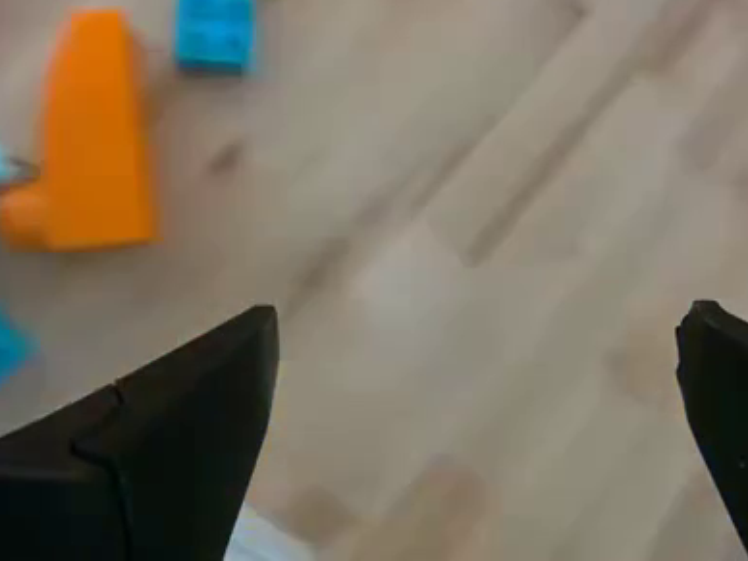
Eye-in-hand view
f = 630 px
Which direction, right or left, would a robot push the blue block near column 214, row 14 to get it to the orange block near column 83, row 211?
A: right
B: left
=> B
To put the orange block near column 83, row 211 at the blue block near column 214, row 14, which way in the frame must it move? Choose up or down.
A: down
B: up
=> B
